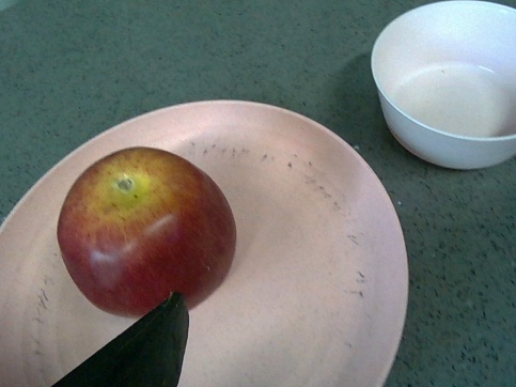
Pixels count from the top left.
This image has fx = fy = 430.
To bring the plate seen at column 292, row 347 over to the apple, does the robot need to move it down or up in the image?
A. up B. down
A
Choose farther or closer: relative to the camera, which way must the apple move to reach the bowl seen at column 474, row 76?
A. closer B. farther
B
In image terms, is the needed movement of the apple to the left or to the right to align it with the gripper?
A. left B. right
B
In this photo, is the gripper on the right or the left side of the plate seen at column 292, row 347?
A. left B. right
B
